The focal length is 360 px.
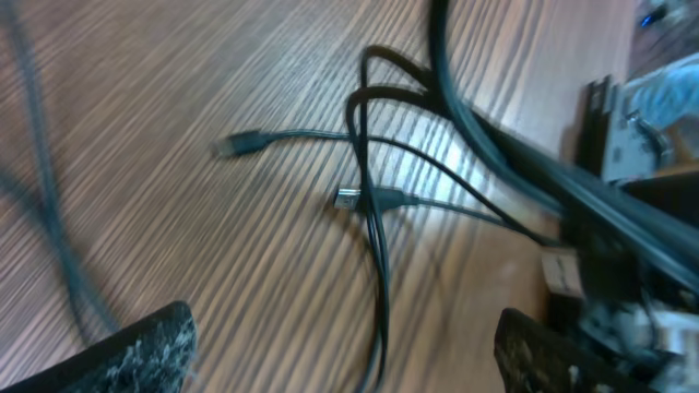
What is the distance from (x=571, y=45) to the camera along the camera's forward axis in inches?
13.64

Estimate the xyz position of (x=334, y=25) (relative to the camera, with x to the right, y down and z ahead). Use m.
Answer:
(-0.009, -0.104, 0.214)

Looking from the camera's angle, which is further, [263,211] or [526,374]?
[263,211]

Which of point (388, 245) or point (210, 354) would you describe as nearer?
point (210, 354)

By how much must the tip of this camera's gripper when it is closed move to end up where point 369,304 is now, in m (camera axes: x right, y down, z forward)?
(0.012, 0.025, 0.099)

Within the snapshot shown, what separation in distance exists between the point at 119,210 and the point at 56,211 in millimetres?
21

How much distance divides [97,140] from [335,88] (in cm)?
12.1

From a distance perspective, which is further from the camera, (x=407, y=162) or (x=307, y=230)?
(x=407, y=162)

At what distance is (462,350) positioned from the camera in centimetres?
21.9

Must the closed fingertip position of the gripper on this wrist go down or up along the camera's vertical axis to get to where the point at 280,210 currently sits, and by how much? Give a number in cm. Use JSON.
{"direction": "up", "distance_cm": 2.7}

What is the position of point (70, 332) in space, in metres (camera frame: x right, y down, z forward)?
(-0.106, 0.051, 0.133)

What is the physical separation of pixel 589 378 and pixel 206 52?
0.191 m

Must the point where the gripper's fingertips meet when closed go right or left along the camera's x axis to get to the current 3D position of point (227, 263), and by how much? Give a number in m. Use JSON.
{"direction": "left", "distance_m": 0.055}

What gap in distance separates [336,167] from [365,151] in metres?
0.022

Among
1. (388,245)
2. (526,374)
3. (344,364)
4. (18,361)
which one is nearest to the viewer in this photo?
(526,374)

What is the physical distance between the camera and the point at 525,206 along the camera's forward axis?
0.271m

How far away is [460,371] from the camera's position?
216 mm

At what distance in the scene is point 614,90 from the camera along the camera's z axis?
0.325 metres

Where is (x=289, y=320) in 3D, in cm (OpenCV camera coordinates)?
(-2.9, 6.0, 17.2)

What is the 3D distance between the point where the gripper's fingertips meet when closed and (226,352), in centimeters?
8.9

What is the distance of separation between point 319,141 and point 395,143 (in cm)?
5.2

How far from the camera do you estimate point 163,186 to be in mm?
156

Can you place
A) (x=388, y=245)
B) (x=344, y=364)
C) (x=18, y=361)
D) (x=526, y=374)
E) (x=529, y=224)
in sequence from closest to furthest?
(x=526, y=374) < (x=18, y=361) < (x=344, y=364) < (x=388, y=245) < (x=529, y=224)

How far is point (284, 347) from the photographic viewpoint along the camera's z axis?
169 mm

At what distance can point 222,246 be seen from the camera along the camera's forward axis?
0.163 meters

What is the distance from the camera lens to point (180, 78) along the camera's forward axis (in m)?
0.167
